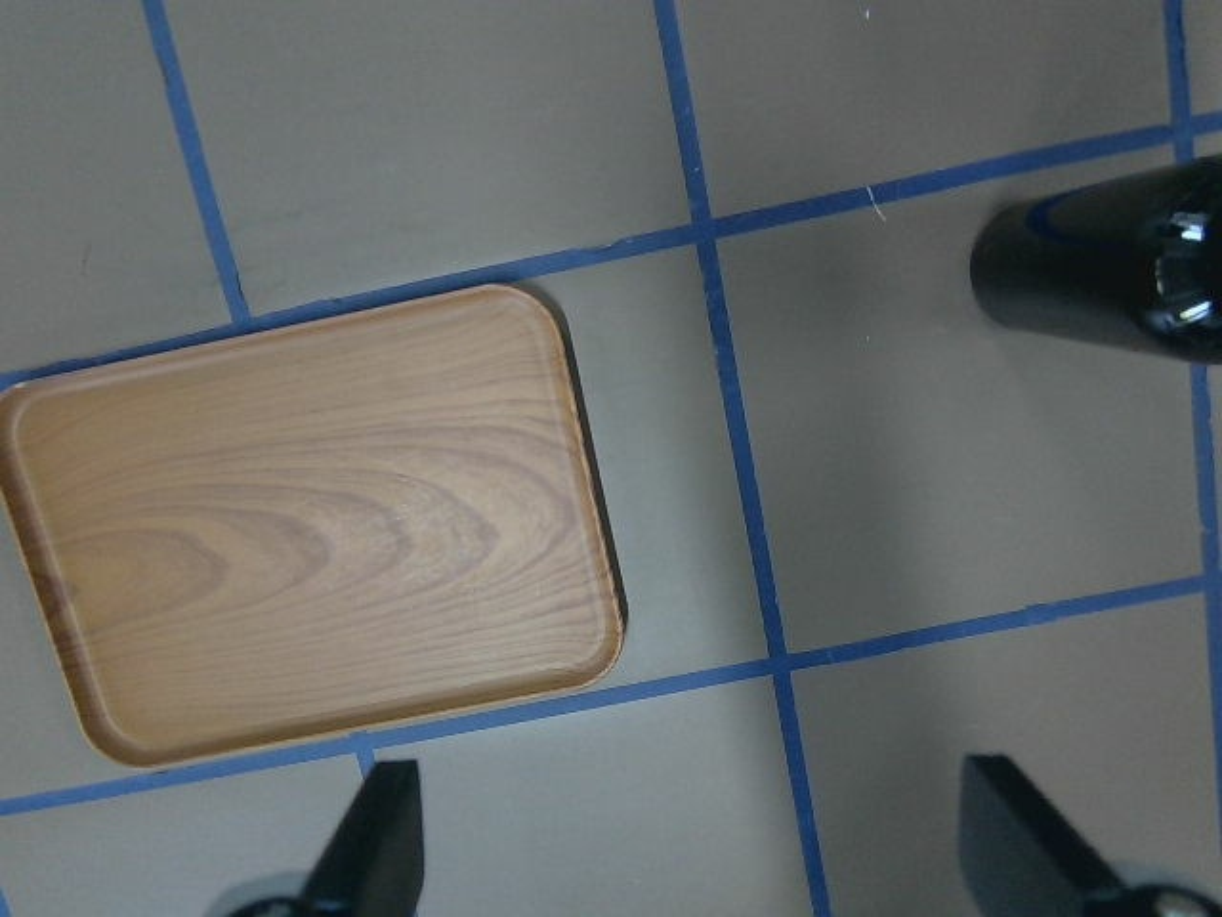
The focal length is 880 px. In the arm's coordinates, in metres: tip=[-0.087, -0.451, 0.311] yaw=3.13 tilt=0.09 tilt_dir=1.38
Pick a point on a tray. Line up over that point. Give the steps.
Tray: pixel (319, 526)
Going straight down, the gripper lands at: (649, 455)
Gap right in the picture ≈ -0.179 m
Gap up in the picture ≈ -0.038 m
Picture right, in the arm's axes = (cos(yaw), sin(yaw)) = (cos(3.13), sin(3.13)) = (-1.000, 0.012)
Picture up, in the arm's axes = (-sin(yaw), cos(yaw)) = (-0.012, -1.000)
Move = gap right · picture right + gap up · picture up = -0.179 · (-1.000, 0.012) + (-0.038) · (-0.012, -1.000) = (0.179, 0.036) m
Target = tip + move = (-0.087, -0.451) + (0.179, 0.036) = (0.092, -0.415) m
Length of the move = √(0.179² + 0.036²) = 0.183 m
Lined up before moving (within 0.02 m)? 0.183 ≥ 0.02, so no
